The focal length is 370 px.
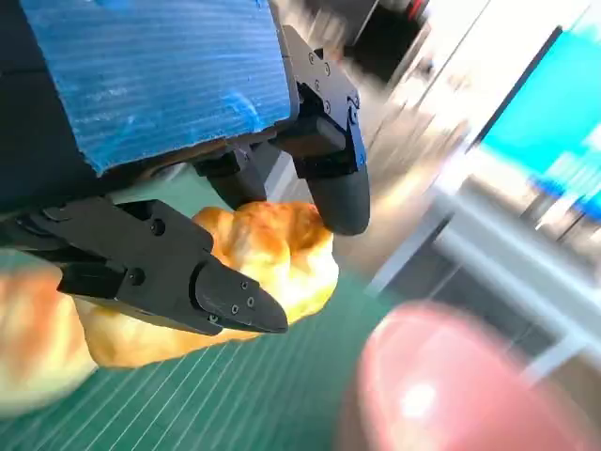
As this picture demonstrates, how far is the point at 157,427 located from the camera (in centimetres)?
21.8

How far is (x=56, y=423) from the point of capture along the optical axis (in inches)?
7.64

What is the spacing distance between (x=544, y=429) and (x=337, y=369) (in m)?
0.159

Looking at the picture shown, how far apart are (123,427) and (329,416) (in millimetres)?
150

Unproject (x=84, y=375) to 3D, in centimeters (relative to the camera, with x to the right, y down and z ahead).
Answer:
(-12.0, 8.2, 20.3)

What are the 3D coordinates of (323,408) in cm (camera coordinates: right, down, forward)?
(1.9, 14.3, 29.0)

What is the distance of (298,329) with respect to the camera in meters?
0.347

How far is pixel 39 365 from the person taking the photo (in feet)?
0.577

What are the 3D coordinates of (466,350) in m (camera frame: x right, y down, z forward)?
(0.130, 0.096, 0.286)

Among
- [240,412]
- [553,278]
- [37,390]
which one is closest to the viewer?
[37,390]

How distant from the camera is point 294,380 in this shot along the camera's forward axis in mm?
298

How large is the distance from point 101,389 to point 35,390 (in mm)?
46

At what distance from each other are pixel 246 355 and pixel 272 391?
1.35 inches

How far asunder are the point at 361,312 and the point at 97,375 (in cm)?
28.0

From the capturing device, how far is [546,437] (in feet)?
0.851

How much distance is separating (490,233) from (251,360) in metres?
0.689

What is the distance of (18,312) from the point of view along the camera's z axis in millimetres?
181

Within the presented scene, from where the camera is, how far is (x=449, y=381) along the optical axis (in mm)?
286

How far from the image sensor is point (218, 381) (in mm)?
262

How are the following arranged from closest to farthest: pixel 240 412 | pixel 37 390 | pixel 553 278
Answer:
pixel 37 390
pixel 240 412
pixel 553 278

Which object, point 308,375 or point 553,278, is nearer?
point 308,375
